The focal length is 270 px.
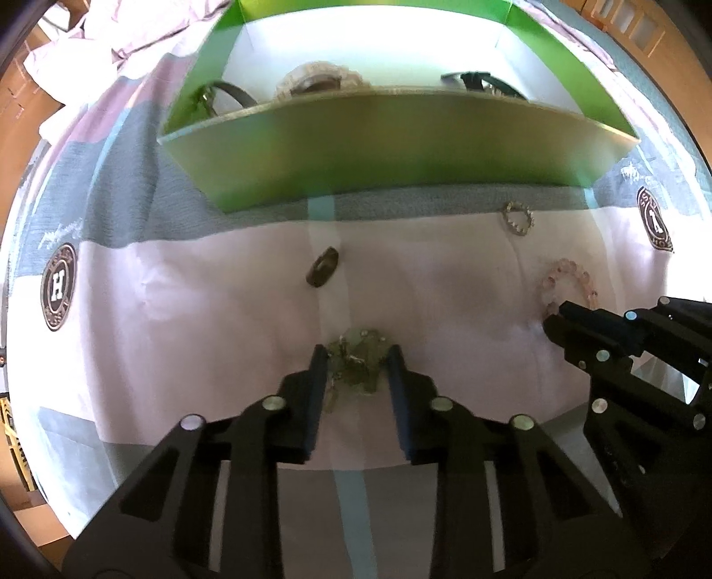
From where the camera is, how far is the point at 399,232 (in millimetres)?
146

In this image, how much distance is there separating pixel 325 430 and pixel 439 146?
15.0 centimetres

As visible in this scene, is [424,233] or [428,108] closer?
[428,108]

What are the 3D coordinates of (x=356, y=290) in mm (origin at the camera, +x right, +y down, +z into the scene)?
(0, 3, 139)

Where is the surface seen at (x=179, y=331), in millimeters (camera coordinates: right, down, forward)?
(-101, 28, 132)

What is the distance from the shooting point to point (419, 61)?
186mm

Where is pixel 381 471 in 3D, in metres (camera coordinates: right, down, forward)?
(0.013, 0.096, 0.116)

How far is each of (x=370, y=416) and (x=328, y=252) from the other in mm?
85

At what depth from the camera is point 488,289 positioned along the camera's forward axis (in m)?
0.14

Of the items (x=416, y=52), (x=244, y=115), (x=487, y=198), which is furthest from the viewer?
(x=416, y=52)

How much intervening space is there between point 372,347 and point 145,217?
17.5 cm

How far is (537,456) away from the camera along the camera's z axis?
5.0cm

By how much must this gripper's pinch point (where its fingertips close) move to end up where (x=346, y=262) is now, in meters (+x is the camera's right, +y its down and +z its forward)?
(-0.005, -0.046, 0.012)

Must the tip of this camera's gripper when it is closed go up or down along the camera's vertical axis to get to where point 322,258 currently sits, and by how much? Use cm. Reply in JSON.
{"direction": "up", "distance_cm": 4.7}

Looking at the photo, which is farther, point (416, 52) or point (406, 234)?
point (416, 52)

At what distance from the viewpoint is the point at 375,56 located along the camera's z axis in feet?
0.61

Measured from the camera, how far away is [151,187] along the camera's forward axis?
154mm

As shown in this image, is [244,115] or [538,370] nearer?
[244,115]

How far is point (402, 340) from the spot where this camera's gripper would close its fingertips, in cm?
2.4

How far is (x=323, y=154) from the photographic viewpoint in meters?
0.12

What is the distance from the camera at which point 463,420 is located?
0.224 ft

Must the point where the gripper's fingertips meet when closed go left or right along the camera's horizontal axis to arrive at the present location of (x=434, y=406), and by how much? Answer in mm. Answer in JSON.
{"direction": "right", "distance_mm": 24}

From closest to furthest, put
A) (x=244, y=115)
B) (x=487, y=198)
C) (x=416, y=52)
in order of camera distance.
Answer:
(x=244, y=115), (x=487, y=198), (x=416, y=52)

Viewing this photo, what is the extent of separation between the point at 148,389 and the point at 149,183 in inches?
5.79

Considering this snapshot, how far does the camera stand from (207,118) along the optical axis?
0.389ft

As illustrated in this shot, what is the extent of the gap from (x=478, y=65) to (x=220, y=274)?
0.968ft

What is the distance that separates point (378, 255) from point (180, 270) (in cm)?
11.7
